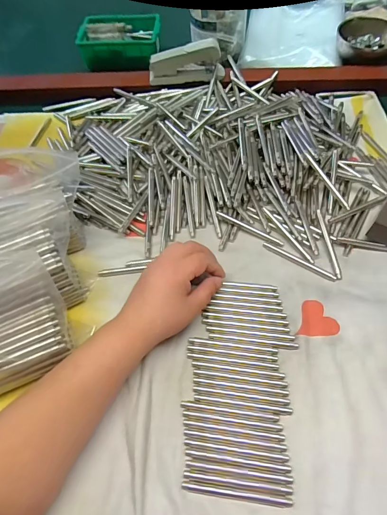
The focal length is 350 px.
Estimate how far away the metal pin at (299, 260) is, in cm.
41.8
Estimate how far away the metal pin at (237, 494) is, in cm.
29.6
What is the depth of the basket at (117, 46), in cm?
66.6
